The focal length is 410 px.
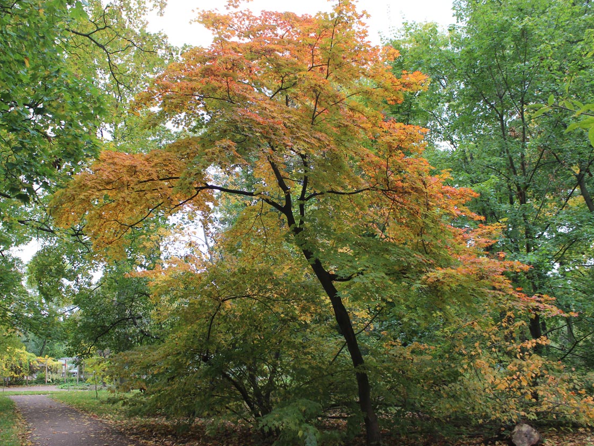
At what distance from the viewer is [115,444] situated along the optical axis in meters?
7.68

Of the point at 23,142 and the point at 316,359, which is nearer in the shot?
the point at 23,142

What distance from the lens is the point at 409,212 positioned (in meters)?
5.92

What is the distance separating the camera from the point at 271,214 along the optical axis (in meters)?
7.21

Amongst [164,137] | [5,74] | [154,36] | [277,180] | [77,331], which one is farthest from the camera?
[164,137]

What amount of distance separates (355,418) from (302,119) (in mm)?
4867

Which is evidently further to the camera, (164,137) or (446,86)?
(164,137)

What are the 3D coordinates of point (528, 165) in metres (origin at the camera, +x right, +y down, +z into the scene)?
(6.50, -1.62, 11.96)

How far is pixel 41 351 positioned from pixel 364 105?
4446 centimetres

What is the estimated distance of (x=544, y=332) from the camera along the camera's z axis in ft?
35.4

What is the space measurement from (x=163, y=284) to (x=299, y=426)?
3441 mm

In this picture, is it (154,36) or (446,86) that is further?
(446,86)

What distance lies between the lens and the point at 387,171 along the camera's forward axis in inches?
231

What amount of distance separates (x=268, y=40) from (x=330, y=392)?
18.8ft

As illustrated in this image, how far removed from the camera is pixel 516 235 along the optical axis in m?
10.1

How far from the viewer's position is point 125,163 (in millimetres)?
5149

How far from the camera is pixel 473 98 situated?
1200 centimetres

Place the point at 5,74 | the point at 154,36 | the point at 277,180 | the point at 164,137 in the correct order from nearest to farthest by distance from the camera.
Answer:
the point at 5,74
the point at 277,180
the point at 154,36
the point at 164,137

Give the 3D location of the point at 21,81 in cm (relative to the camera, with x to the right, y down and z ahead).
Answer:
(-344, -177, 484)

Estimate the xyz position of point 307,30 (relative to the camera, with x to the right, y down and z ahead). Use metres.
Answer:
(0.13, -2.62, 5.55)

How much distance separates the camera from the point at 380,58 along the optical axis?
589cm

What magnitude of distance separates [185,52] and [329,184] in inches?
111

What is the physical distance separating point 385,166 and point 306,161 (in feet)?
3.69
